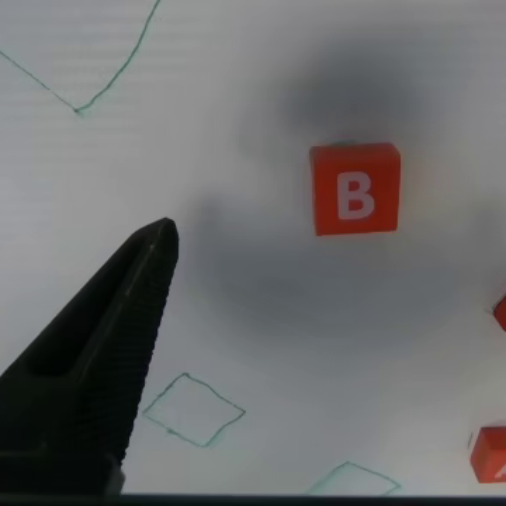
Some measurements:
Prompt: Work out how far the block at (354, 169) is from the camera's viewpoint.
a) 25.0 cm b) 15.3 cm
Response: b)

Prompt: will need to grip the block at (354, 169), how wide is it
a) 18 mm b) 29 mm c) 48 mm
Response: b)

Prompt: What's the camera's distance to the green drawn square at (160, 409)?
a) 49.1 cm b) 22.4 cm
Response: b)

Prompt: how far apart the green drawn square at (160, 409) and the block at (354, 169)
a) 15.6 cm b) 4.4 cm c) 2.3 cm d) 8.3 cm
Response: a)

